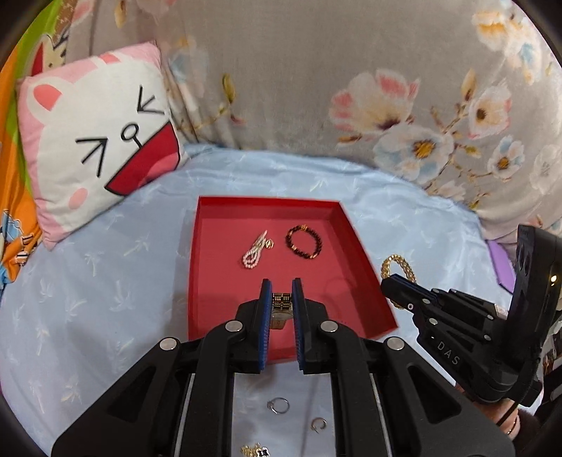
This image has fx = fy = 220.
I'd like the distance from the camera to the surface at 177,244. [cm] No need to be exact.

~30 cm

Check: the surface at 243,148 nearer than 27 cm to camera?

No

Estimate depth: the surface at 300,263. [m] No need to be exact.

~0.33 m

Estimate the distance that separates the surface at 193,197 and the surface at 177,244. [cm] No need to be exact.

~11 cm

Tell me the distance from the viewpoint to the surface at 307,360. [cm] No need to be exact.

~6 cm

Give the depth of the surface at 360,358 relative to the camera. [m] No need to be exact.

~0.06 m

